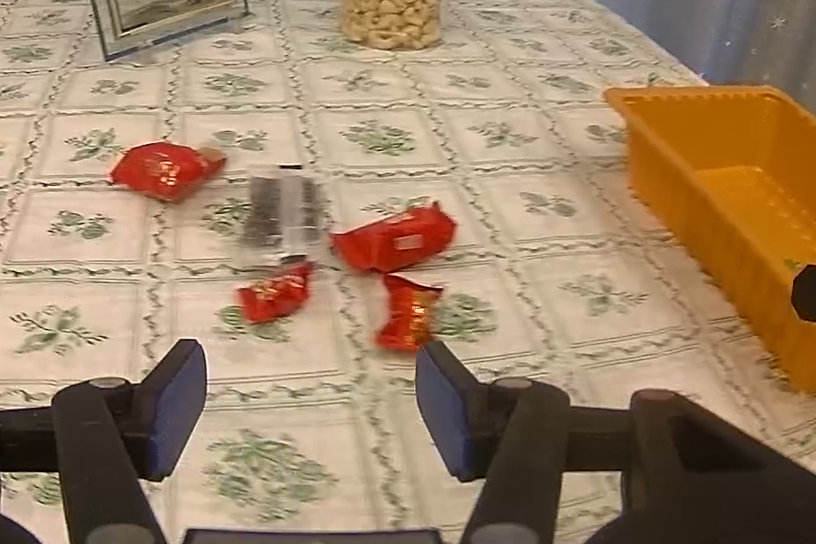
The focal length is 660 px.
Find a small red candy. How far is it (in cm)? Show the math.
Position in the image: (405, 239)
Opposite edges: (343, 259), (454, 223)
Span in the image = sqrt((454 - 343)^2 + (259 - 223)^2) = 117 px
Actual span: about 6.4 cm
Depth = focal length * actual span / span in the image = 660 * 6.4 / 117 = 36.1 cm
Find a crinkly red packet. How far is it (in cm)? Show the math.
Position in the image: (166, 172)
Opposite edges: (162, 200), (170, 143)
Span in the image = sqrt((170 - 162)^2 + (200 - 143)^2) = 58 px
Actual span: about 3.6 cm
Depth = focal length * actual span / span in the image = 660 * 3.6 / 58 = 41.0 cm
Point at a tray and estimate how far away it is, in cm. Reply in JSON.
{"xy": [747, 175], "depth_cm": 46.2}
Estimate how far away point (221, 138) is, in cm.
46.2
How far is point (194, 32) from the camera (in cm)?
59.5
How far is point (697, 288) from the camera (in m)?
0.353
